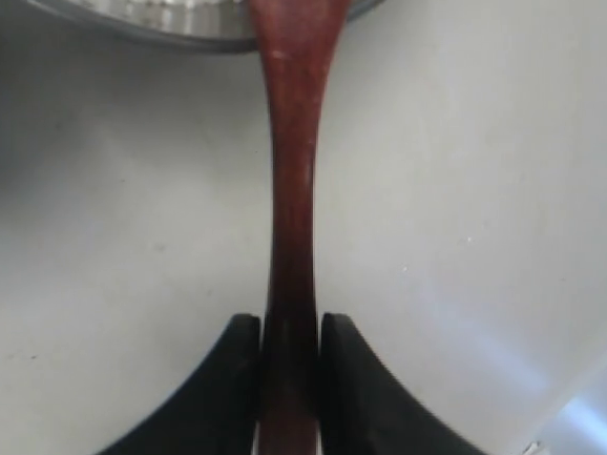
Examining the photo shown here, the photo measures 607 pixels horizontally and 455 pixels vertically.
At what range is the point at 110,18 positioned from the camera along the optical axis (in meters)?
0.082

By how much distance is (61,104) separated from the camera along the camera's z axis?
0.145 metres

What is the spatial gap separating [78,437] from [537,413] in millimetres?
448

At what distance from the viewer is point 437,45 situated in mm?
211

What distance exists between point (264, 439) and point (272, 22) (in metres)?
0.080

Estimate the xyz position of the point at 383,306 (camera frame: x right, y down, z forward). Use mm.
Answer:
(43, 43, 282)

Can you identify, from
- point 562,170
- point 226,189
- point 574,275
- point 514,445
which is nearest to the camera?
point 226,189

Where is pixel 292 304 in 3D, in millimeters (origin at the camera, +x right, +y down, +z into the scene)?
(-2, 15, 103)

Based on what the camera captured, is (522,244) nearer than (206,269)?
No

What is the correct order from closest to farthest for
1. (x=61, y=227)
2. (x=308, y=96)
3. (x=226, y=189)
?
(x=308, y=96)
(x=61, y=227)
(x=226, y=189)

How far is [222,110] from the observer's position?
0.566 feet

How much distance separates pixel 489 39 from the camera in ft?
0.743

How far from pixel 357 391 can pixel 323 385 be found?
0.022 metres

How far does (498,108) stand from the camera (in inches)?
9.97

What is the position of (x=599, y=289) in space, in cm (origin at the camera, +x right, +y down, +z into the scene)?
(25.0, 5.2, 44.8)

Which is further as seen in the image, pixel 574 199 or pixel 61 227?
pixel 574 199

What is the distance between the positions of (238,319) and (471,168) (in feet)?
0.622

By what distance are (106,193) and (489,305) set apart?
27.1cm

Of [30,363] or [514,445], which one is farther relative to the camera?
[514,445]

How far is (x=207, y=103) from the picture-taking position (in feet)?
0.552

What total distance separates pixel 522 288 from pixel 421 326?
0.096 meters

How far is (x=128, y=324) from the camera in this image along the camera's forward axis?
7.69 inches

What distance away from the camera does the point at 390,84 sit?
8.17 inches
